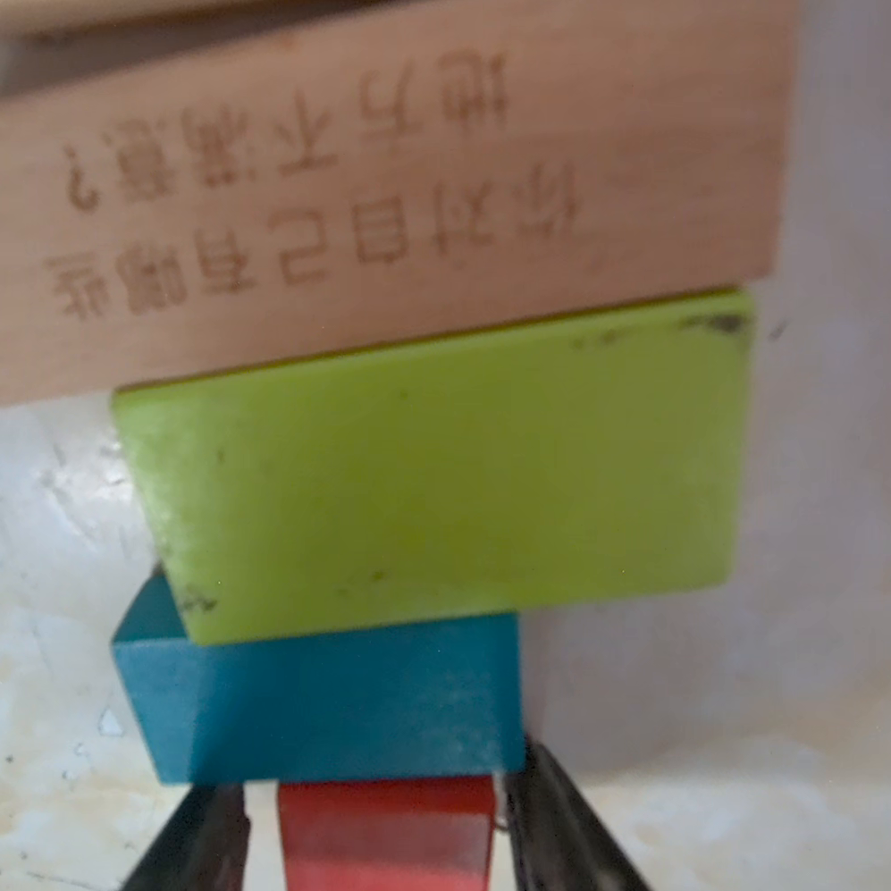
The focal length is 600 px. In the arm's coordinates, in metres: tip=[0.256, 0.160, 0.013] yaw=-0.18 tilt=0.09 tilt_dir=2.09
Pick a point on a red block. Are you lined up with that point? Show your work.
Red block: at (389, 863)
Going straight down, the gripper lands at: (383, 788)
Offset right in the image: about 0.002 m
Offset up in the image: about -0.001 m
Image right, in the arm's axes = (cos(yaw), sin(yaw)) = (cos(-0.18), sin(-0.18)) = (0.984, -0.179)
Image up, in the arm's axes = (-sin(yaw), cos(yaw)) = (0.179, 0.984)
Move = offset right * image right + offset up * image up = 0.002 * (0.984, -0.179) + (-0.001) * (0.179, 0.984) = (0.002, -0.001) m
New position = tip + move = (0.256, 0.160) + (0.002, -0.001) = (0.258, 0.159) m
Length of the move = sqrt(0.002^2 + (-0.001)^2) = 0.002 m
Lined up (within 0.02 m)? 0.002 < 0.02, so yes
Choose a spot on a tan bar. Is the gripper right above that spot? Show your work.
Tan bar: at (329, 203)
Going straight down, the gripper lands at: (383, 788)
Offset right in the image: about -0.005 m
Offset up in the image: about 0.081 m
Image right, in the arm's axes = (cos(yaw), sin(yaw)) = (cos(-0.18), sin(-0.18)) = (0.984, -0.179)
Image up, in the arm's axes = (-sin(yaw), cos(yaw)) = (0.179, 0.984)
Move = offset right * image right + offset up * image up = -0.005 * (0.984, -0.179) + 0.081 * (0.179, 0.984) = (0.010, 0.081) m
New position = tip + move = (0.256, 0.160) + (0.010, 0.081) = (0.266, 0.241) m
Length of the move = sqrt(0.010^2 + 0.081^2) = 0.082 m
Lined up (within 0.02 m)? 0.082 >= 0.02, so no
